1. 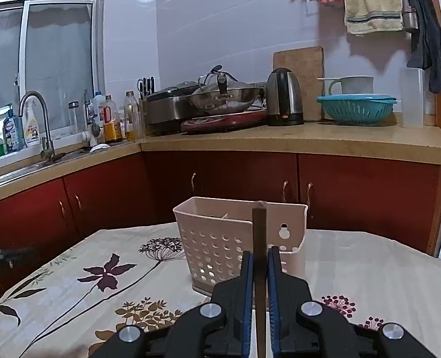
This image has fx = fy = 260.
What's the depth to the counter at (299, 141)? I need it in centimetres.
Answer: 62.0 centimeters
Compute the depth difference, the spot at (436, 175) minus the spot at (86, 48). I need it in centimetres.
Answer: -108.2 centimeters
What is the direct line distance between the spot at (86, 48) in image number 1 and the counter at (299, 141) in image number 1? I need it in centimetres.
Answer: 167.3 centimeters
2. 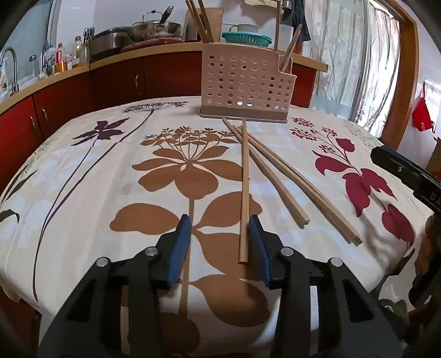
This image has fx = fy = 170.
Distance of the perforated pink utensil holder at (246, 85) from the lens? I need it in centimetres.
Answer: 26.9 centimeters
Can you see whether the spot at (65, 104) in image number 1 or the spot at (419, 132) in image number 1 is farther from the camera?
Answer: The spot at (65, 104) in image number 1
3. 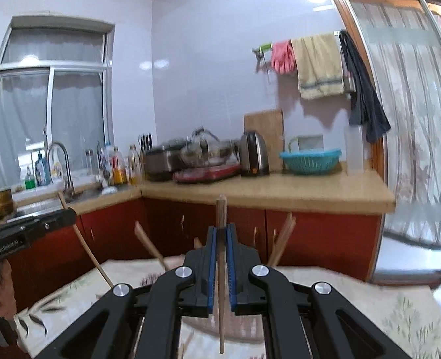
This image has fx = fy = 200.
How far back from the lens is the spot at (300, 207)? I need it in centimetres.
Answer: 54.3 centimeters
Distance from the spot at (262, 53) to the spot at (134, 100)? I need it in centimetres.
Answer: 115.9 centimeters
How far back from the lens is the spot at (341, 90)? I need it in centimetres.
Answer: 79.6 centimeters
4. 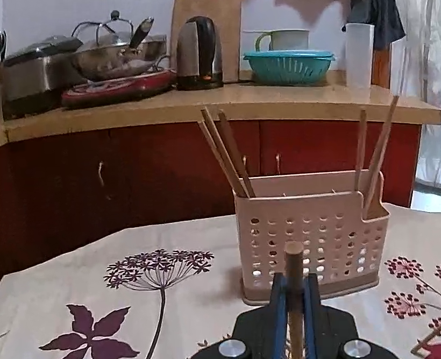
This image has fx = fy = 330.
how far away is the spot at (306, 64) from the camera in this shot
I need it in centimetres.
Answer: 90.6 centimeters
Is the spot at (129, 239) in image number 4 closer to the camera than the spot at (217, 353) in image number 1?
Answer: Nope
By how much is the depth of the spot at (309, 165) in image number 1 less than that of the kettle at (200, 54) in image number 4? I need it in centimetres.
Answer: 29.6 centimeters
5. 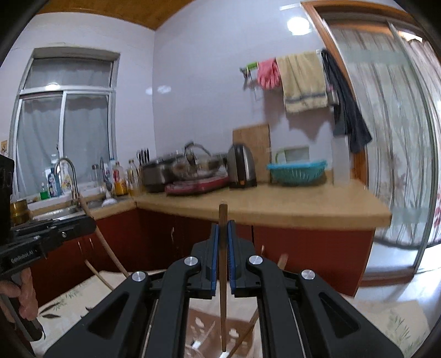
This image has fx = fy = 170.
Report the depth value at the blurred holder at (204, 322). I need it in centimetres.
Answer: 19.0 centimeters
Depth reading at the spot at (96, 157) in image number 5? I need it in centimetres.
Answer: 126.8 centimeters
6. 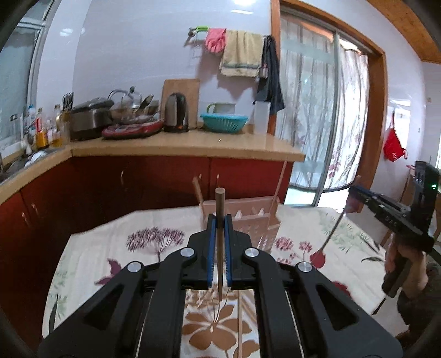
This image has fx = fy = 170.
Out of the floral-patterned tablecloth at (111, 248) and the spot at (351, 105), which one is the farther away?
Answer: The spot at (351, 105)
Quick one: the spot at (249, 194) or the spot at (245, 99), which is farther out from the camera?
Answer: The spot at (245, 99)
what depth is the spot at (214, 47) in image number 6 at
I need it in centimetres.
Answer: 83.3 centimeters
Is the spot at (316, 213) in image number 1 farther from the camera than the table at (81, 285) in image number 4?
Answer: Yep
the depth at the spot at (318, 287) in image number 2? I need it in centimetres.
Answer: 6.2 centimeters
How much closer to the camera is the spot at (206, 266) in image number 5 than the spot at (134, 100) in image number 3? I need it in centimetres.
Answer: 150.9 centimeters
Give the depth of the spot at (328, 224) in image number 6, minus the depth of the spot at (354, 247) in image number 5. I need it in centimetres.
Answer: 18.6 centimeters
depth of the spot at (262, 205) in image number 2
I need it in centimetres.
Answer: 14.8 centimeters
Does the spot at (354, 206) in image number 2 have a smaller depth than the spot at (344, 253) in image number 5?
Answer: Yep
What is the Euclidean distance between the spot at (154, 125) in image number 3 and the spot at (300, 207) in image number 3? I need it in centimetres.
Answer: 159.6 centimeters
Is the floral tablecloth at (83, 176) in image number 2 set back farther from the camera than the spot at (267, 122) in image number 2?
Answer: Nope
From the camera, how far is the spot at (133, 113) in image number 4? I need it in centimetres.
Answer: 72.0 centimeters
